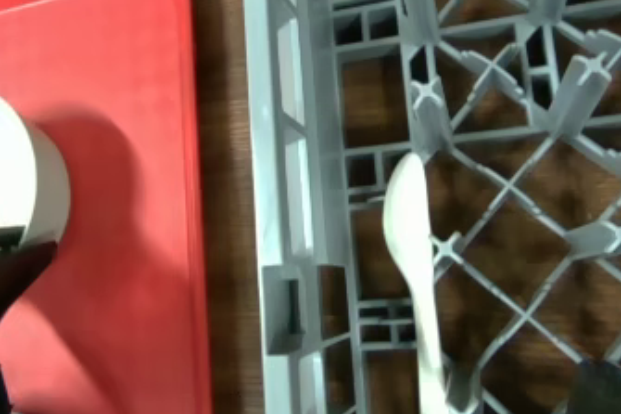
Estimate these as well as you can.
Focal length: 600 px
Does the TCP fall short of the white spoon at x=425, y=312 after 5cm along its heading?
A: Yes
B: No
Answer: A
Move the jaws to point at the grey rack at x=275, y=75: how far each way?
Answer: 0.4cm to the left, 0.9cm up
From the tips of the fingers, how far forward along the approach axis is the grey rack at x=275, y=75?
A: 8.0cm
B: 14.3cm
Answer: B
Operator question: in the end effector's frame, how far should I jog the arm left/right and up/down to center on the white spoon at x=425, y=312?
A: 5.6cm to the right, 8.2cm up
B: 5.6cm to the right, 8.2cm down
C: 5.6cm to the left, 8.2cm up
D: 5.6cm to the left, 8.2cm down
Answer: B
